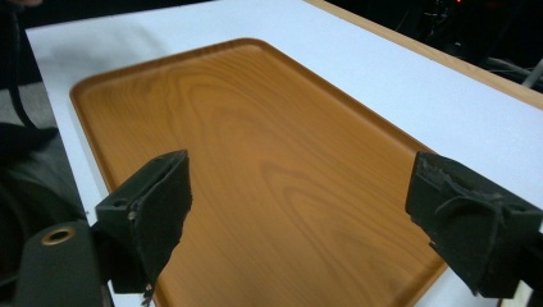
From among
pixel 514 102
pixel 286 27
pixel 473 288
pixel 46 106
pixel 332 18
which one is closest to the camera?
pixel 473 288

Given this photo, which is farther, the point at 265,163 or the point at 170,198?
the point at 265,163

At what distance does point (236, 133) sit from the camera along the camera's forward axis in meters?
0.289

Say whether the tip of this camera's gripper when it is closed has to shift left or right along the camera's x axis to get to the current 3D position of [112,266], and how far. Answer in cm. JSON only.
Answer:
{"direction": "left", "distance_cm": 4.6}

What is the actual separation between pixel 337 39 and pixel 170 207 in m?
0.472

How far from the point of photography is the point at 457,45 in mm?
1829

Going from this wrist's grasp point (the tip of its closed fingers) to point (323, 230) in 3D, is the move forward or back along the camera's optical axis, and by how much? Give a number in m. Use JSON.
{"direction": "forward", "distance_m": 0.104}

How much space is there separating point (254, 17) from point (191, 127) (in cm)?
33.1

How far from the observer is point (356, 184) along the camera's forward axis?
0.820 feet

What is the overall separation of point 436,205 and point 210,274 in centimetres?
15.5

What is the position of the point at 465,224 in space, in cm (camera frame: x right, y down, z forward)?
(4.9, 1.8, 6.9)

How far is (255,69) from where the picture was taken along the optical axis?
0.382m

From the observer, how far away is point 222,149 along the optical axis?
272 millimetres

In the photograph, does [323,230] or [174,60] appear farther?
[174,60]

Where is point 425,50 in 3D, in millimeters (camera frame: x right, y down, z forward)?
(289, -192, 516)

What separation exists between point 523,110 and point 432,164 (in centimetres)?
39.6

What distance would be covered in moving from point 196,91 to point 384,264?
27.0 cm

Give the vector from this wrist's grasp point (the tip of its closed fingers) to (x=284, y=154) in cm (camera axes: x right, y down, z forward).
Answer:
(0.5, -0.6, 16.0)

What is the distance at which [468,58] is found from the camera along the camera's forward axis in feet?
5.808

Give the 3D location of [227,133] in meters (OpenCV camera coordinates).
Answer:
(-0.045, -0.020, 0.289)

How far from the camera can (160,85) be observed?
0.344 meters

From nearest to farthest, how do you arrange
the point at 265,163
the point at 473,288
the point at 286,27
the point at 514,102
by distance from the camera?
1. the point at 473,288
2. the point at 265,163
3. the point at 514,102
4. the point at 286,27

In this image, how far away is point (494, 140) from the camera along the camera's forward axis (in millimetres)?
310

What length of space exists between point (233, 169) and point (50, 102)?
0.234 meters

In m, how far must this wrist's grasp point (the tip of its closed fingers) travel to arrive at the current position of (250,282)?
0.111

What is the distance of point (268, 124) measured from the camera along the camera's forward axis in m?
0.302

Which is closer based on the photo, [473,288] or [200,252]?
[473,288]
